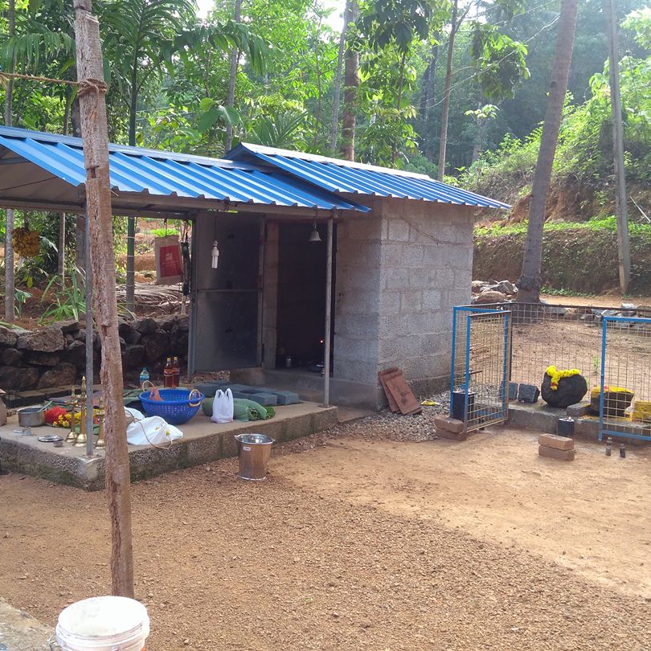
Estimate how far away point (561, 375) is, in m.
8.37
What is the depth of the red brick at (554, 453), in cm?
705.9
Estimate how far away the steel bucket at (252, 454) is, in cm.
617.2
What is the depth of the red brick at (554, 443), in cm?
709.4
